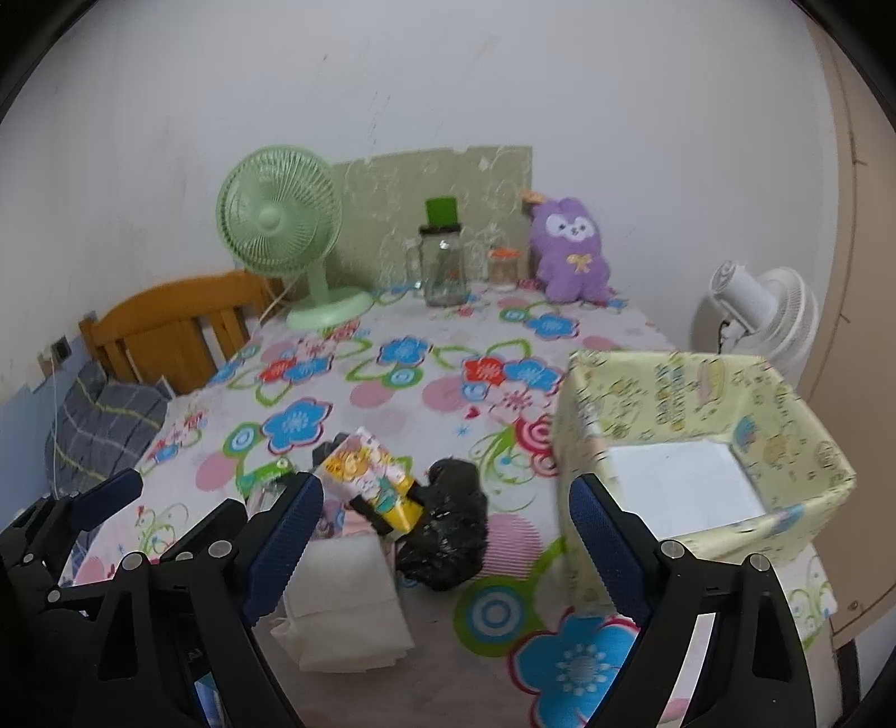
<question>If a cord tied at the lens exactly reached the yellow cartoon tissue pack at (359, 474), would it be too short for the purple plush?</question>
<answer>yes</answer>
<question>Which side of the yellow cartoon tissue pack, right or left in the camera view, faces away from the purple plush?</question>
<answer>left</answer>
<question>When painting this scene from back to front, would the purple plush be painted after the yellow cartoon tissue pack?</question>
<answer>no</answer>
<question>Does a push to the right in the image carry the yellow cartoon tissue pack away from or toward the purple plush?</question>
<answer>toward</answer>
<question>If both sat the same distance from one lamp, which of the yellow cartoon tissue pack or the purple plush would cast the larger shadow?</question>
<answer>the purple plush</answer>
